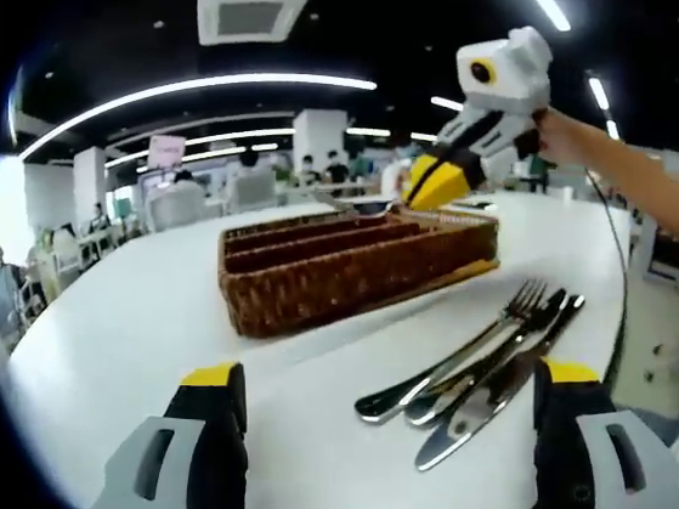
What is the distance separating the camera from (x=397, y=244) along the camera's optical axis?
0.230 metres

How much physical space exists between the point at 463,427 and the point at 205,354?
18.1 cm

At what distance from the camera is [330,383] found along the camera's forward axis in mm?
139

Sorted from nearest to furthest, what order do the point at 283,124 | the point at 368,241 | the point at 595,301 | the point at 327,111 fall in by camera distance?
the point at 595,301 < the point at 368,241 < the point at 327,111 < the point at 283,124

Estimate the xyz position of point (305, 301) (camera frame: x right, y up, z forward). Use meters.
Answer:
(-0.027, -0.037, 0.200)

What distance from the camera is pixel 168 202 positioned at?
5.769 ft

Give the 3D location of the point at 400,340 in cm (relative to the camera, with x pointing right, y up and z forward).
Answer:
(4.2, -6.2, 17.2)

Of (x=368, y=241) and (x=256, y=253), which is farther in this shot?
(x=368, y=241)

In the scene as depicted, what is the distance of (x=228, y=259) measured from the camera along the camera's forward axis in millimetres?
248

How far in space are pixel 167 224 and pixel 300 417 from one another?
222.6 cm

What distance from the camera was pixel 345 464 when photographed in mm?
86

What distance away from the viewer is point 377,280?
22.7 cm

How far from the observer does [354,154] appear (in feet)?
13.735

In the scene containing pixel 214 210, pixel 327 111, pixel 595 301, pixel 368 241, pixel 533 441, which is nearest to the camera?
pixel 533 441

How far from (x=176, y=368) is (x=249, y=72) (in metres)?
3.950

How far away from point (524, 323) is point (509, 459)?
0.122 meters

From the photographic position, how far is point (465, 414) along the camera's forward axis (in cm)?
9.9

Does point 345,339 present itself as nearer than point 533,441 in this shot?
No

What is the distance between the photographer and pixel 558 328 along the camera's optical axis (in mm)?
138

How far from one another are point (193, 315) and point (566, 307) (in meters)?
0.361

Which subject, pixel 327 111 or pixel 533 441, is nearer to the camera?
pixel 533 441

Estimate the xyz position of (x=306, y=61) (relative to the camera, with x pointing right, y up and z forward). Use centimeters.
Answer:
(-56.3, 263.7, 280.3)

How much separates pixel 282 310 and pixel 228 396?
114mm
